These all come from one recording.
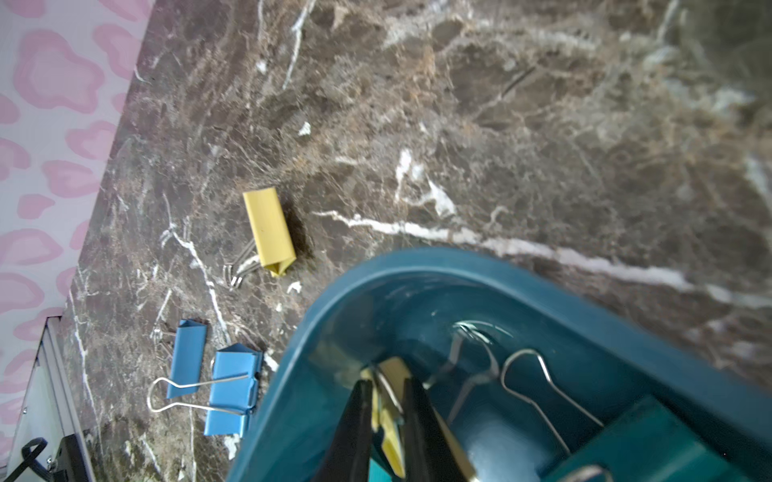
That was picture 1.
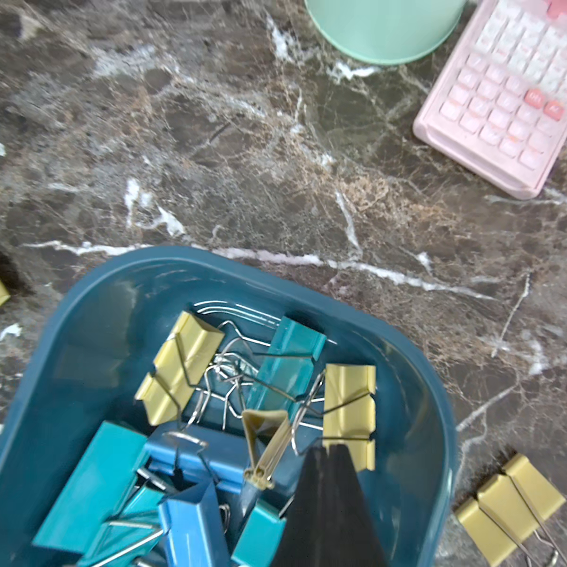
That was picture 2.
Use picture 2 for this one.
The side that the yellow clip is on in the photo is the left.
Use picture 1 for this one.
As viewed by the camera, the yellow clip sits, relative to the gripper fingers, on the left.
